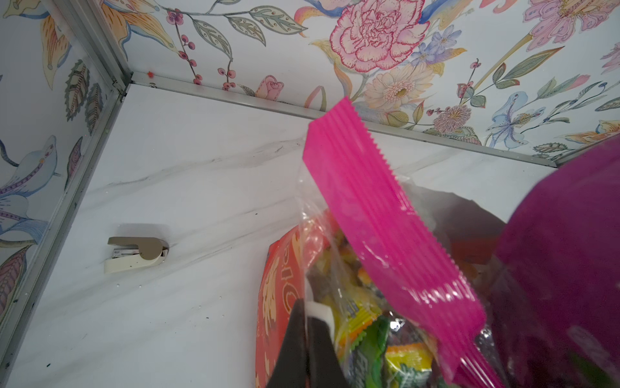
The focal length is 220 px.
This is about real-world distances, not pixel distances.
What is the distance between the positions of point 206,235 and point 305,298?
0.933 ft

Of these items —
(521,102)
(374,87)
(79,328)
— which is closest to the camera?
(79,328)

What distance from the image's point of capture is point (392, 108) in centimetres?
50.1

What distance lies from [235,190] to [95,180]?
0.19m

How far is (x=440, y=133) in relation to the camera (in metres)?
0.58

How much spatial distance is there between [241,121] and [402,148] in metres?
0.35

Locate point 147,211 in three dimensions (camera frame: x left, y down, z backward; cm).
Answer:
(23.2, 3.0, -31.7)

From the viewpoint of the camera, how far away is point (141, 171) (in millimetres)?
335

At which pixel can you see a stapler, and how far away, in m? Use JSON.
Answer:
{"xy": [136, 253], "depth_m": 0.274}

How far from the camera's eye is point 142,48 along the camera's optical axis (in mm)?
374

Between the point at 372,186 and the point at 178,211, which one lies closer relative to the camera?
the point at 372,186

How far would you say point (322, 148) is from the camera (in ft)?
0.24

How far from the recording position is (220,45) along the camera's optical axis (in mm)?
371

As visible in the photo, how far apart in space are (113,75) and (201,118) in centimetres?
16.8

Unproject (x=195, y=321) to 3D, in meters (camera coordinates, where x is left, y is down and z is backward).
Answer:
(0.146, 0.161, -0.284)

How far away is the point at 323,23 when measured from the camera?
0.35m

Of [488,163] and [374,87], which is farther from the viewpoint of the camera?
[488,163]

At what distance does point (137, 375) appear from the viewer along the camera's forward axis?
25.1cm
